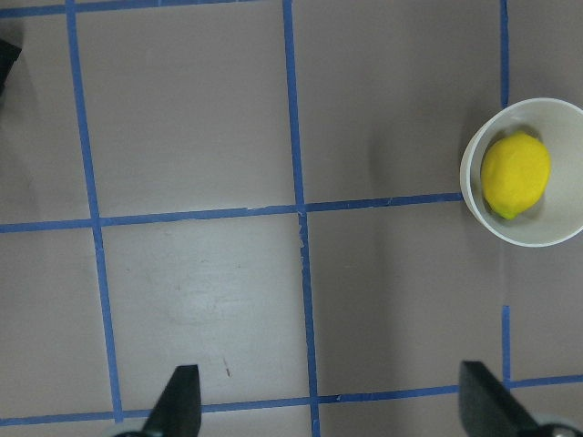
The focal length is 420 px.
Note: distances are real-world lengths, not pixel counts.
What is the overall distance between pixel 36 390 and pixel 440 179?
0.547 meters

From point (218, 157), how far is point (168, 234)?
10.7 centimetres

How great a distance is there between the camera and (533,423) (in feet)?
0.362

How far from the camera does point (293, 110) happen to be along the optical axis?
18.93 inches

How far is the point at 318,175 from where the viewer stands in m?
0.490

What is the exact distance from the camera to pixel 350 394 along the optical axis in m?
0.521

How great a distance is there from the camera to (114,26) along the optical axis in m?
0.466

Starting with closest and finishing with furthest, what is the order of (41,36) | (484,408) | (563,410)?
(484,408)
(41,36)
(563,410)

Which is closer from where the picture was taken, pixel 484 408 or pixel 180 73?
pixel 484 408

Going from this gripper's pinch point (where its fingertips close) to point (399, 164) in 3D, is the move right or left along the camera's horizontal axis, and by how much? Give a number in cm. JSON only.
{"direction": "right", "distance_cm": 11.0}

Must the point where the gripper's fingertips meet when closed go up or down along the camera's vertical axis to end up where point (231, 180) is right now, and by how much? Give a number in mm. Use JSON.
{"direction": "up", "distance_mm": 103}

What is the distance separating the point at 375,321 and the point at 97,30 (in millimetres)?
461

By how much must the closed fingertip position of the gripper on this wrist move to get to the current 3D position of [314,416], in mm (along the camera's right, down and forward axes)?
(13, 186, 363)

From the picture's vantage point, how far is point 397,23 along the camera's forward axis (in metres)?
0.473

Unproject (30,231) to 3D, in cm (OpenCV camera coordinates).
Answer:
(-30.6, 1.3, 49.0)

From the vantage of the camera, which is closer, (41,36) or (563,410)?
(41,36)

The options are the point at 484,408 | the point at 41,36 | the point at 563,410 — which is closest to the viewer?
the point at 484,408

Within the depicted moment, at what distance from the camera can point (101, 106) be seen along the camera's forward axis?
47.5 centimetres

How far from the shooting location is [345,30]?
0.472 meters

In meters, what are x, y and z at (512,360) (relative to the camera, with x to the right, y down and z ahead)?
(0.270, 0.173, 0.522)

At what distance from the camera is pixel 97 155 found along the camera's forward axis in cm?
48.2

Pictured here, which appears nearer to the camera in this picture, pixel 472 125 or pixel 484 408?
pixel 484 408

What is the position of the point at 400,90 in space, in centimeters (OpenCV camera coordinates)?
(12.1, -14.8, 48.1)

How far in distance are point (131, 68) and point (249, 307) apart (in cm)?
30.4

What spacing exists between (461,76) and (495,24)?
0.068 metres

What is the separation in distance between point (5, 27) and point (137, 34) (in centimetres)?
14.6

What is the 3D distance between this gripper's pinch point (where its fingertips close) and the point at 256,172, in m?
0.351
